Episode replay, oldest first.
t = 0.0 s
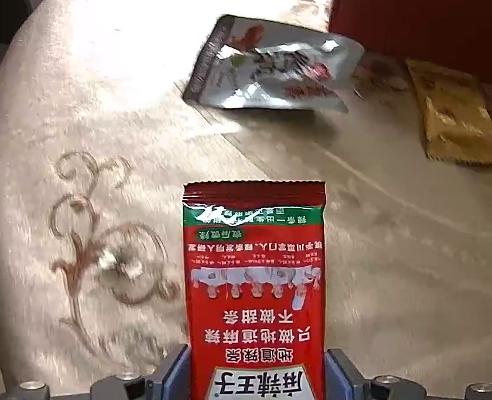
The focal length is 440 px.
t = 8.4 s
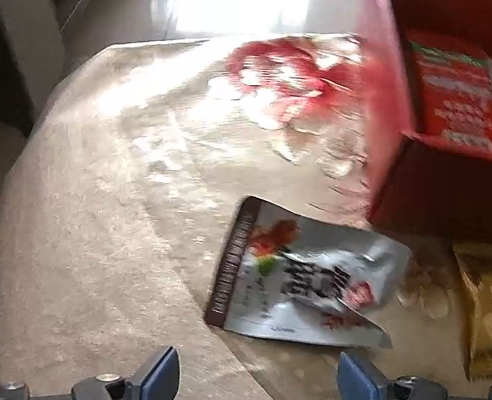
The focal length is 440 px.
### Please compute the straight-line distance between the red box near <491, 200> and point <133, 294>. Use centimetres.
Roughly 17.6 centimetres.

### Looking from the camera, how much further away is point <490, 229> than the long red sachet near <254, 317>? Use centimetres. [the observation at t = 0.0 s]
About 5.6 centimetres further away.

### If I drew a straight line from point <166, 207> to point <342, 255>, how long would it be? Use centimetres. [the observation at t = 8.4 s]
Straight line: 9.2 centimetres.

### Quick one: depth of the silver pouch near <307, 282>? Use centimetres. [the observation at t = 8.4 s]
Approximately 19.1 centimetres.

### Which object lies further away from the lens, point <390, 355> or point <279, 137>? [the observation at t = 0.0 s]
point <279, 137>

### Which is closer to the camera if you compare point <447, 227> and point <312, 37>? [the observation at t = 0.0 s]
Point <447, 227>, I think.

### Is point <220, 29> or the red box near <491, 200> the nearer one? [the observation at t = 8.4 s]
The closer one is the red box near <491, 200>.

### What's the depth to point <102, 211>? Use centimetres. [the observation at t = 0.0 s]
The camera is 18.5 centimetres from point <102, 211>.

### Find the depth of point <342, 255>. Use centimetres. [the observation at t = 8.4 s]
19.3 centimetres or so.

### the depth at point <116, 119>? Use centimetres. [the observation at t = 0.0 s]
It's roughly 21.3 centimetres from the lens.

